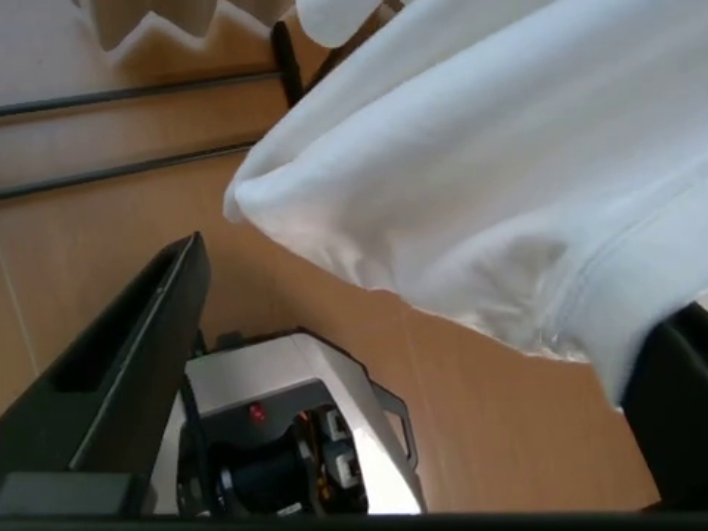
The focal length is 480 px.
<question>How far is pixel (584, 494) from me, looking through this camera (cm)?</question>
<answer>148.1</answer>
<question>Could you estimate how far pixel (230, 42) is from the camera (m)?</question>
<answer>1.130</answer>
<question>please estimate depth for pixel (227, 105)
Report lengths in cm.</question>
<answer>111.9</answer>
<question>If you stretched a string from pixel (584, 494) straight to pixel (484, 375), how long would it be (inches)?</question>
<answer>21.4</answer>
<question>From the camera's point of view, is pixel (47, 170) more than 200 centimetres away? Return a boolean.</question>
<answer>False</answer>
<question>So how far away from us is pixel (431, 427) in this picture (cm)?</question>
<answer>128.3</answer>
